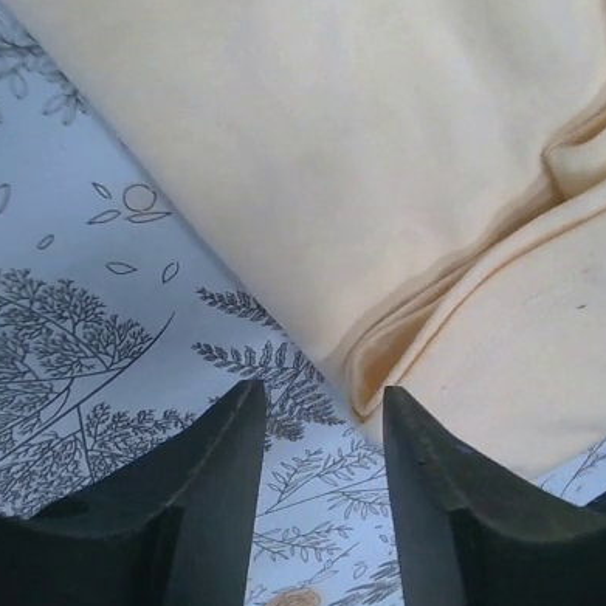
**Question:** In a right-to-left scan of the image, is the cloth at column 527, row 174 met after or before the midpoint?
**Answer:** before

**Question:** Suppose the photo fades out column by column, beginning on the right. Is the cloth at column 527, row 174 gone before the middle of the picture?
**Answer:** yes

